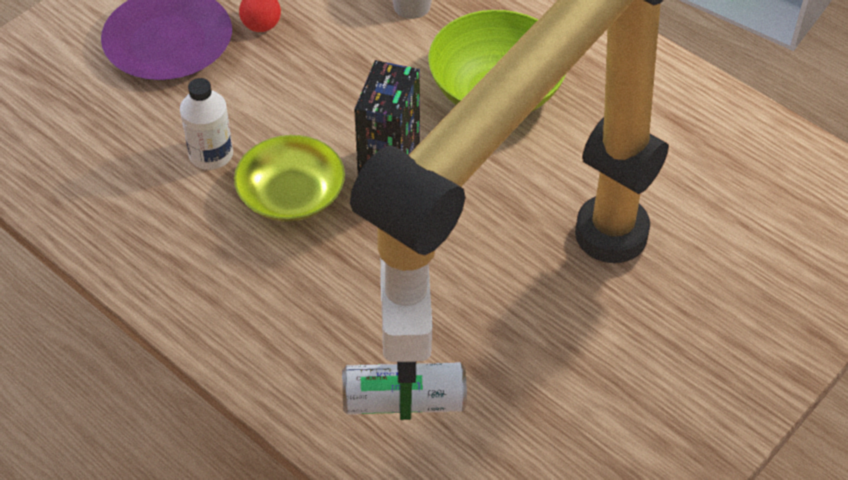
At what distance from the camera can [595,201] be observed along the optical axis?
183.9 cm

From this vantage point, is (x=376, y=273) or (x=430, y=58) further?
(x=430, y=58)

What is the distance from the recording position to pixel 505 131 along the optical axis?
135.6 centimetres

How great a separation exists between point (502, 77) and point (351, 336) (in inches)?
21.36

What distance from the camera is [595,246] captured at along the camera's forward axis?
1851mm

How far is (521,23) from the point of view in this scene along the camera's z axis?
2.070 metres

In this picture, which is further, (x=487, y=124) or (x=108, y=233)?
(x=108, y=233)

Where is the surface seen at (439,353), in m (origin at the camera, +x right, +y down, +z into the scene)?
(0.019, 0.141, 1.783)

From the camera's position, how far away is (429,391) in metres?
1.541

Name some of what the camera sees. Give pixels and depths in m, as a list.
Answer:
- box (387,111): 1.809 m
- can (384,388): 1.539 m

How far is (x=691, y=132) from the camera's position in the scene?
2012 mm

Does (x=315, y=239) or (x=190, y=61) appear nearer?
(x=315, y=239)

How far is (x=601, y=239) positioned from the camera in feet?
6.070

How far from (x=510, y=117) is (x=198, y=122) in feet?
2.169

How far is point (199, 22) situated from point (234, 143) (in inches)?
9.73

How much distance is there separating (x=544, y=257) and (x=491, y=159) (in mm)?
182

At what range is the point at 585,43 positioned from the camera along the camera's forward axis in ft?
4.609

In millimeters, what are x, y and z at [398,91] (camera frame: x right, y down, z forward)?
(-33, -190, 1830)
